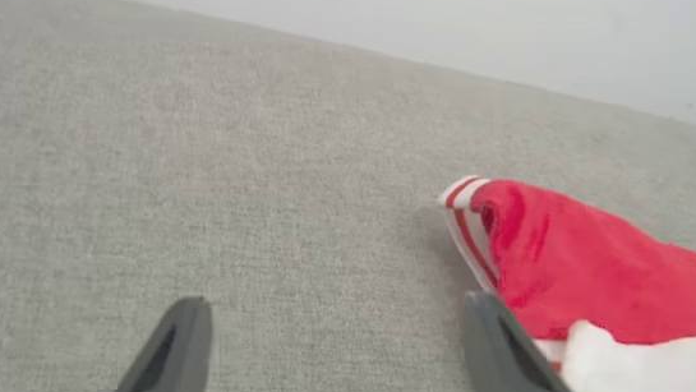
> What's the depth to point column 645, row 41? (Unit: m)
From the viewpoint of this photo, point column 645, row 41 is 0.684 metres away.
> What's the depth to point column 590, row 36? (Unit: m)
From the viewpoint of this photo, point column 590, row 36 is 0.666 metres away.
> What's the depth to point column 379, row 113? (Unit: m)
From the viewpoint of this photo, point column 379, row 113 is 0.339 metres away.
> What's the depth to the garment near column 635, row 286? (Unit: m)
From the viewpoint of this photo, the garment near column 635, row 286 is 0.225 metres away.
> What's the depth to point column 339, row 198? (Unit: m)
From the viewpoint of this photo, point column 339, row 198 is 0.267 metres away.
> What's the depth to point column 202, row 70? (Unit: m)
From the viewpoint of this photo, point column 202, row 70 is 0.329 metres away.
